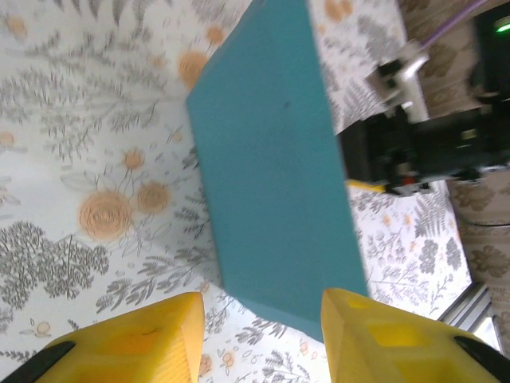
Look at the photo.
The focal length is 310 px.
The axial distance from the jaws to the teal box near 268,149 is 120 mm.
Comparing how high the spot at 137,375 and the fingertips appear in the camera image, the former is lower.
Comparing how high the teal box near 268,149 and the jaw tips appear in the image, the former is higher.
